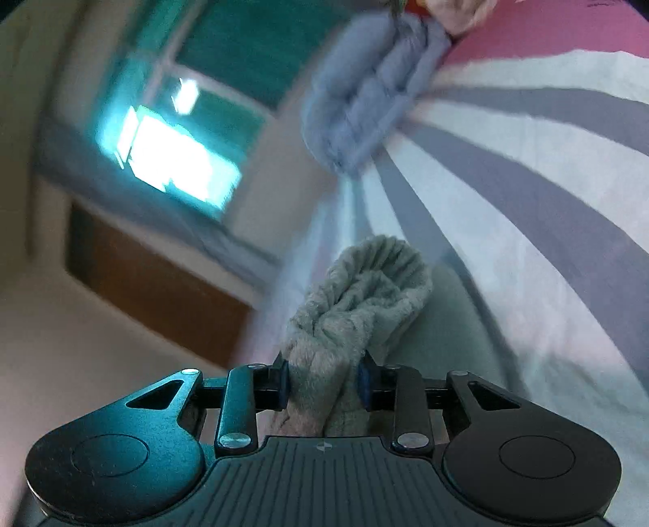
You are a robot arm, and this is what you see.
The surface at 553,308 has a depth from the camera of 18 centimeters.
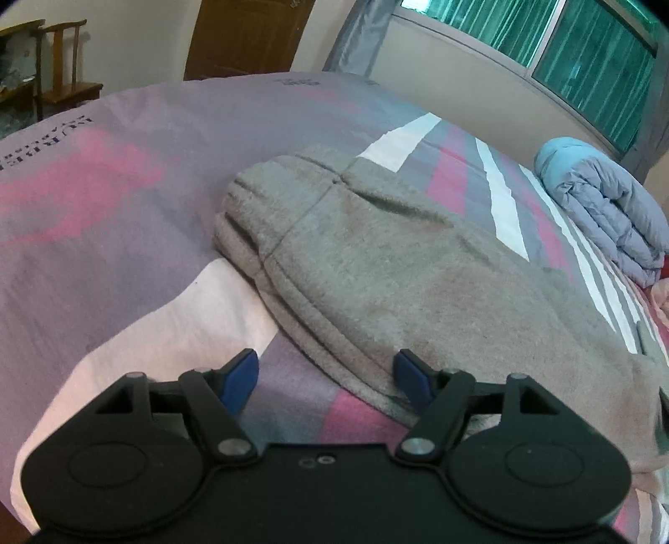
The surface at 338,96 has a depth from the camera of 58 centimeters.
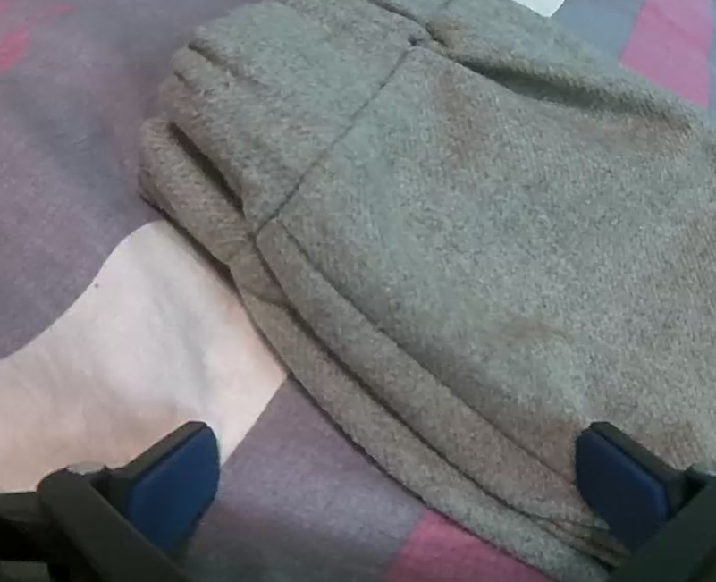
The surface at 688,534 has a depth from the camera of 7 centimeters.
